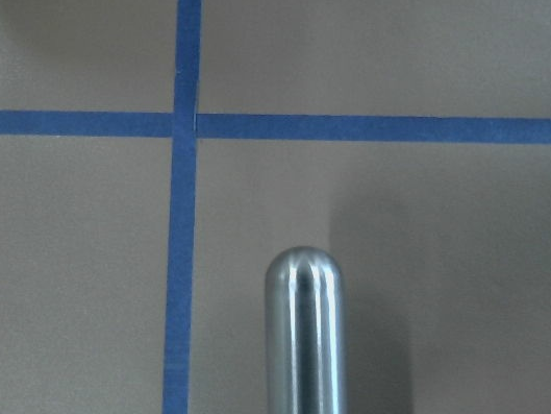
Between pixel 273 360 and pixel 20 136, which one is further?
pixel 20 136

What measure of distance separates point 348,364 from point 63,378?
110 mm

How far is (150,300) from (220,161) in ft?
0.198

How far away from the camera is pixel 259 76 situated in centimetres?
18.9

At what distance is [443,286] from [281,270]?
0.231 ft

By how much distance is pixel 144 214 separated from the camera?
0.189 meters

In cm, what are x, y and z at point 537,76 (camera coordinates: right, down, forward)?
(10.0, -5.0, 18.3)

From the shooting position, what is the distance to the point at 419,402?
0.180m

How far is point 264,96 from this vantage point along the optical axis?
0.618 ft

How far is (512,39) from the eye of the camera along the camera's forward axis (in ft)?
0.605

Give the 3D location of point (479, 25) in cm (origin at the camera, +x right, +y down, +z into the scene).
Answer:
(7.9, -7.0, 18.5)

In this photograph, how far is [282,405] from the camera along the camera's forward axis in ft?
0.456

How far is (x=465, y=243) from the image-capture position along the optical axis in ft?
0.598

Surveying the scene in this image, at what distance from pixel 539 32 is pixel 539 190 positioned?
60 mm

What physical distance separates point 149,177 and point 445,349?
0.426 feet

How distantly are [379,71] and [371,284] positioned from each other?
0.082m

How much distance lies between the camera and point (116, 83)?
0.628ft

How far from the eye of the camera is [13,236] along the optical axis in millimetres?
191

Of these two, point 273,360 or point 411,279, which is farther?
point 411,279

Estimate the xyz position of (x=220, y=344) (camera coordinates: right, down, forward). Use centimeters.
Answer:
(-2.1, 5.2, 18.5)

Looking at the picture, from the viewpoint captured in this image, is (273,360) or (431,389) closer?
(273,360)
